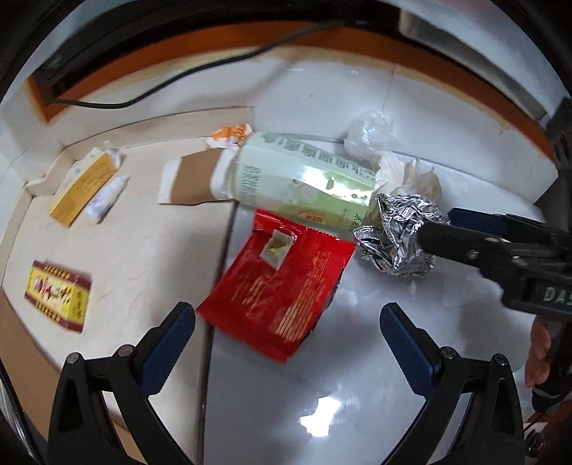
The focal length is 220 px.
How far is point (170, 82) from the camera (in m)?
0.165
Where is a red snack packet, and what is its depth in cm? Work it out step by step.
Location: (271, 297)
Endpoints: (237, 256), (324, 309)
Size in the image = sqrt((324 - 237)^2 + (309 - 256)^2) = 102 px
True size: about 8.0 cm
Depth = focal length * true size / size in the image = 220 * 8.0 / 102 = 17.3 cm
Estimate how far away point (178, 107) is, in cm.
21.9
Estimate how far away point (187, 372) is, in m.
0.141
